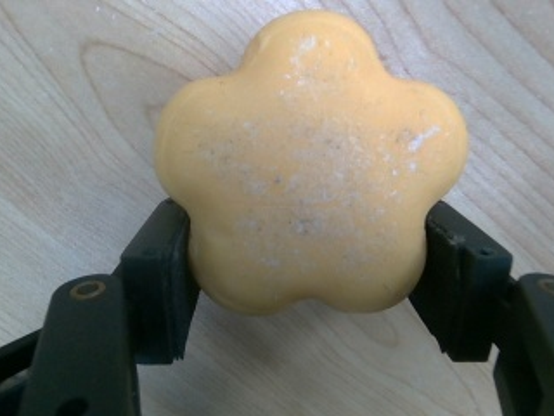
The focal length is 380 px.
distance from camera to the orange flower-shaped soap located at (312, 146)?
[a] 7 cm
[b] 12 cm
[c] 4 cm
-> [a] 7 cm
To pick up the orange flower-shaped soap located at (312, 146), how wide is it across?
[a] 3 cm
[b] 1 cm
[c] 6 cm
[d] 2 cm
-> [c] 6 cm
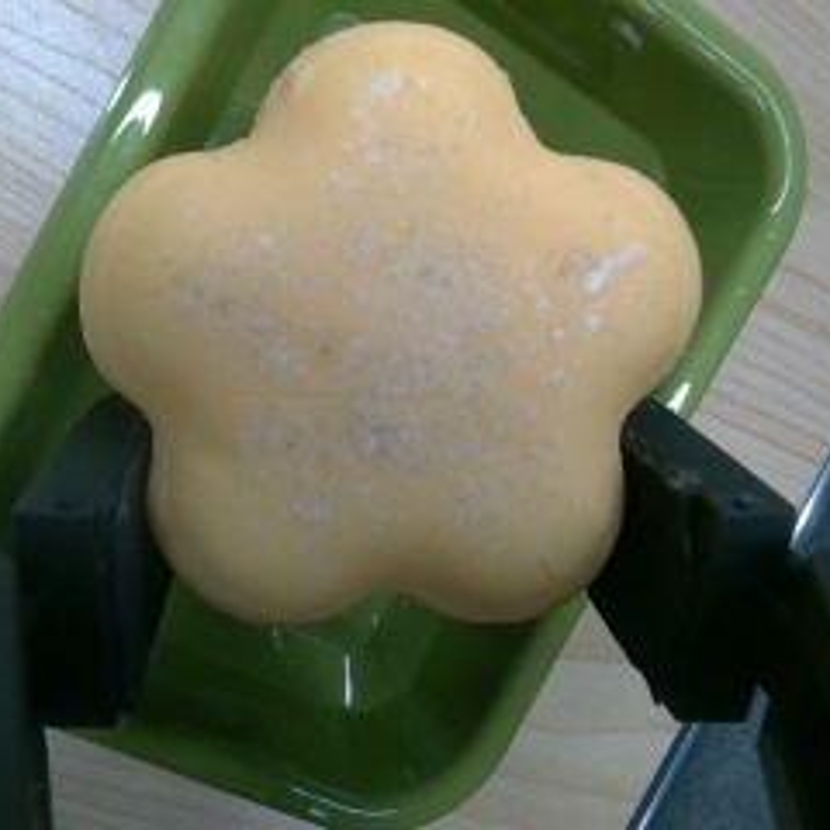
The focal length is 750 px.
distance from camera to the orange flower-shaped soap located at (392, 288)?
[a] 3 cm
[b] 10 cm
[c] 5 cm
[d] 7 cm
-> [d] 7 cm
